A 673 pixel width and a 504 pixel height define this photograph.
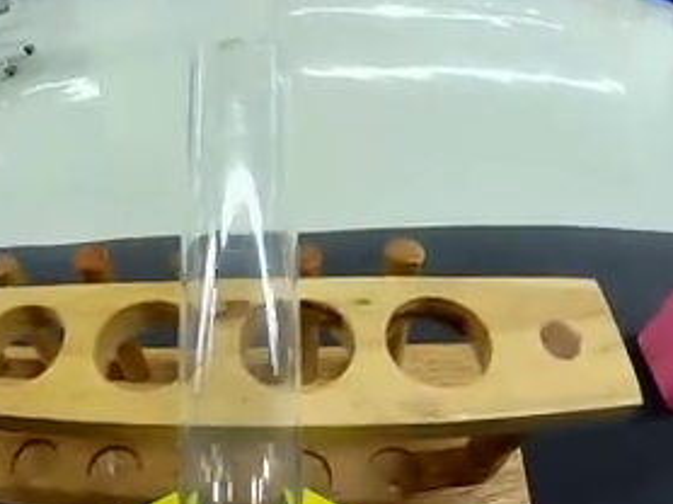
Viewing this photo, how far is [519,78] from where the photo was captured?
231.2cm

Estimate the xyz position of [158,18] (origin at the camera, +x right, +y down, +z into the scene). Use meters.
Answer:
(-1.009, -1.443, 2.732)

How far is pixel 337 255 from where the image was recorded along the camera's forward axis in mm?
235

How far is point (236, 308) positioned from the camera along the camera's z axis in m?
0.09

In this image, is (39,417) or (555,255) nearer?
(39,417)

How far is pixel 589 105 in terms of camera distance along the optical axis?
2200 mm

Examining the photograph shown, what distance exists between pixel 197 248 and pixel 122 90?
2246 mm

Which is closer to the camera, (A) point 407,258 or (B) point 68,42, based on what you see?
(A) point 407,258

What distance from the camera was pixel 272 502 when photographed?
8.0 centimetres

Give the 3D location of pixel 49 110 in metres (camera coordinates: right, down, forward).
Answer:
(-1.214, -0.655, 1.921)

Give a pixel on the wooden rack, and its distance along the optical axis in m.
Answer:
(1, 381), 0.090 m

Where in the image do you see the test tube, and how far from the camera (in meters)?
(240,350), 0.085 meters

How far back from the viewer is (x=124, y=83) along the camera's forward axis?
2.08m

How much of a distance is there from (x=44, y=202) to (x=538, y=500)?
1674 millimetres

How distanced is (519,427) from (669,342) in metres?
0.14

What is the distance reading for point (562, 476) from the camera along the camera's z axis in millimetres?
163

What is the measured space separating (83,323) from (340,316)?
0.179 ft

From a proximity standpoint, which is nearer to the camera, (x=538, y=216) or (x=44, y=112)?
(x=538, y=216)

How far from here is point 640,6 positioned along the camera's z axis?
4.06 meters
